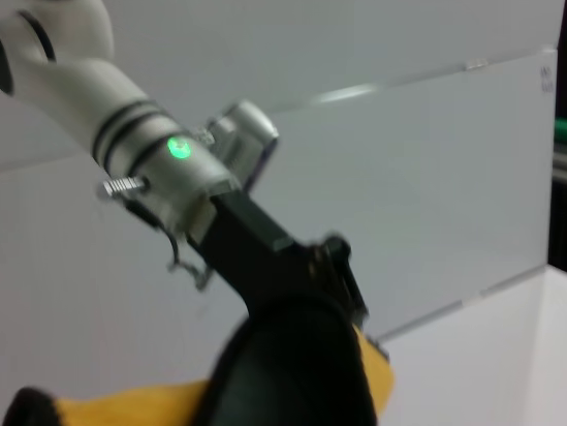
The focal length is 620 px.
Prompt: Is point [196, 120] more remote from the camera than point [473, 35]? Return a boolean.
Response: false

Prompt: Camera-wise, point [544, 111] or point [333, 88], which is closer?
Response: point [333, 88]

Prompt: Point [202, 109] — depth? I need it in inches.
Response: 28.2 inches

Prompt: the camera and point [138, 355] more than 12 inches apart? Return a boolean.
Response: true

